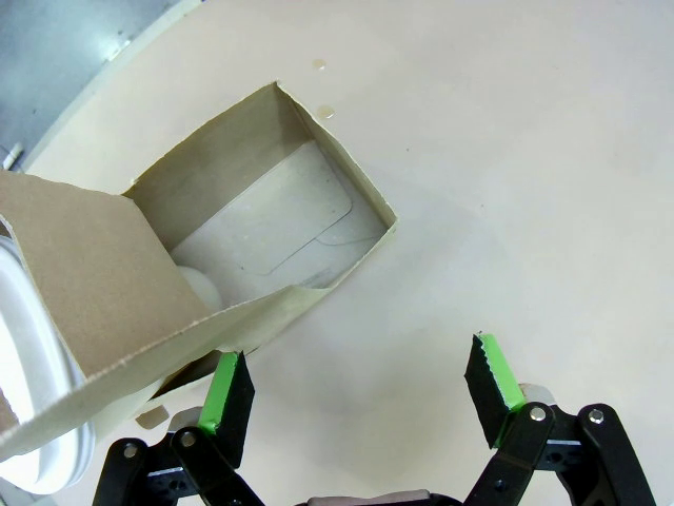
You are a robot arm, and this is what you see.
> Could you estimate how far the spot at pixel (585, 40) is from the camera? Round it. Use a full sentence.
From the lens, the spot at pixel (585, 40) is about 23cm away.
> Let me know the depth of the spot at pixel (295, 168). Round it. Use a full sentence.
Looking through the camera, the spot at pixel (295, 168) is about 25cm away.
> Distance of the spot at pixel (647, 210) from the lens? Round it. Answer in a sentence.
The distance from the camera to the spot at pixel (647, 210) comes out to 22cm.
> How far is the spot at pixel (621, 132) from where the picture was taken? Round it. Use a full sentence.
Measured from the camera, the spot at pixel (621, 132) is 22cm away.
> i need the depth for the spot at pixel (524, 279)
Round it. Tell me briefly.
The camera depth at the spot at pixel (524, 279) is 23cm.
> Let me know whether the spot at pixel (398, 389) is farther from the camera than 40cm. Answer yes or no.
no
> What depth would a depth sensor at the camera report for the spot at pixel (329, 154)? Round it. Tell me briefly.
The spot at pixel (329, 154) sits 24cm from the camera.
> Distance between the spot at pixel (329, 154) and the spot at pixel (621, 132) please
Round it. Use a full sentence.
The real-world distance between the spot at pixel (329, 154) and the spot at pixel (621, 132) is approximately 22cm.
